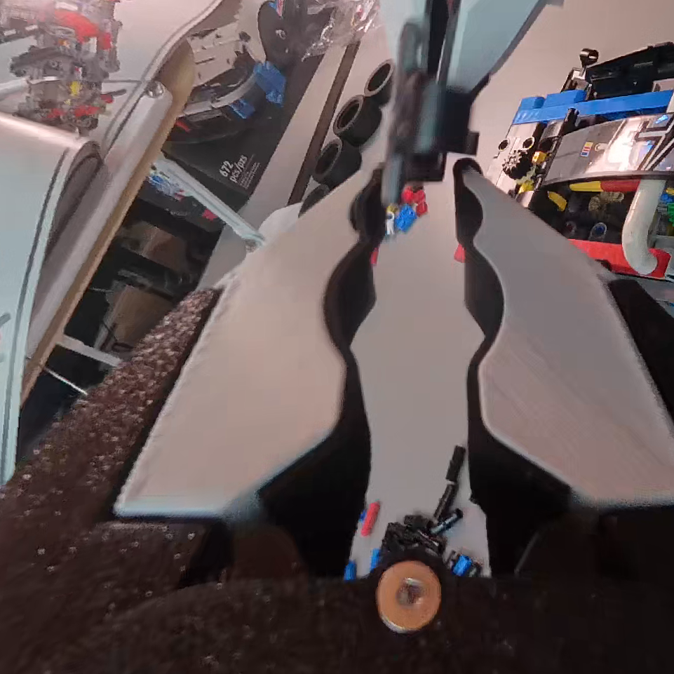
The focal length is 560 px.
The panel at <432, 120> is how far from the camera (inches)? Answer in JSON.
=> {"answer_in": 4.6}
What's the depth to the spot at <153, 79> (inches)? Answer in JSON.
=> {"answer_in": 15.5}
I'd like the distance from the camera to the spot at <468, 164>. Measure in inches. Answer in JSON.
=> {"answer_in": 5.2}
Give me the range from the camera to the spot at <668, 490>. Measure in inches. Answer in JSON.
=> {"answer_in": 2.5}
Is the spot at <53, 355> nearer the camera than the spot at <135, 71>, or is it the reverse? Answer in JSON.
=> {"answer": "spot at <135, 71>"}
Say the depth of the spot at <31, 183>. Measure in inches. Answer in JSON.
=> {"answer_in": 12.9}
